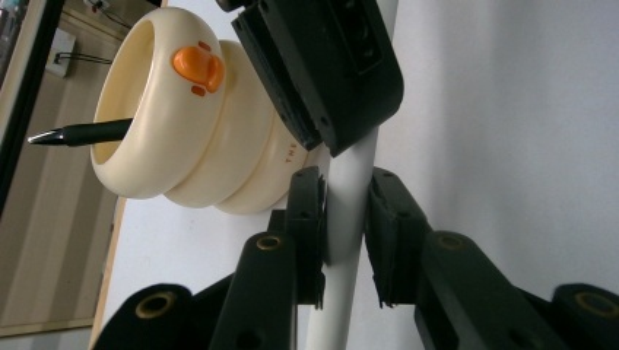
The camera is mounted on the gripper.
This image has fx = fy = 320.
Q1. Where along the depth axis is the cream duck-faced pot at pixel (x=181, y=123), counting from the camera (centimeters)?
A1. about 13.6 centimeters

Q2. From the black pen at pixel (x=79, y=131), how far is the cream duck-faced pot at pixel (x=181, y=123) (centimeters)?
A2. about 6.9 centimeters

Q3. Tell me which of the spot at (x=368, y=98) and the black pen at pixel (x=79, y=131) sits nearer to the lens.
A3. the spot at (x=368, y=98)

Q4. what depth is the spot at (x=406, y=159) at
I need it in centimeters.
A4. about 15.7 centimeters

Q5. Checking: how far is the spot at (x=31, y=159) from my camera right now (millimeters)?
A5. about 1167 millimeters

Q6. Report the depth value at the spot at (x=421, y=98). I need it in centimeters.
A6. about 15.9 centimeters

